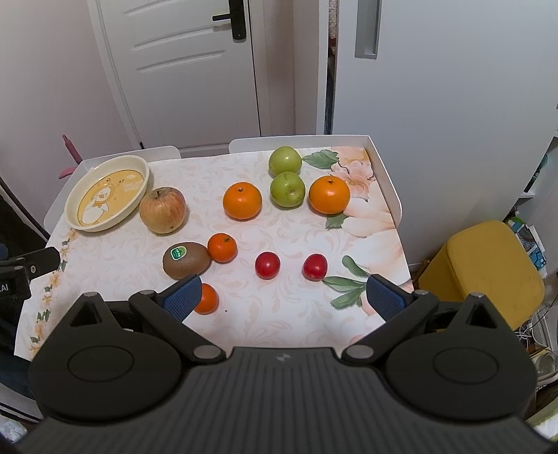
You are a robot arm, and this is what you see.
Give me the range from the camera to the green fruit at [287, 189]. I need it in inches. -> It's 15 inches away.
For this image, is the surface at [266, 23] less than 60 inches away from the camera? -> yes
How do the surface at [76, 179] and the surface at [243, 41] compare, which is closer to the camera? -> The surface at [76, 179] is nearer.
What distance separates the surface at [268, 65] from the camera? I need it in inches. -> Looks like 44 inches.
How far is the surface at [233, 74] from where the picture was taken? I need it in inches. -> 46 inches, roughly.
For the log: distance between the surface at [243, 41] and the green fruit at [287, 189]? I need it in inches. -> Around 41 inches.
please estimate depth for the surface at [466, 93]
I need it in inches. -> Looks like 18 inches.
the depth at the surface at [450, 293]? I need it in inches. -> 27 inches.
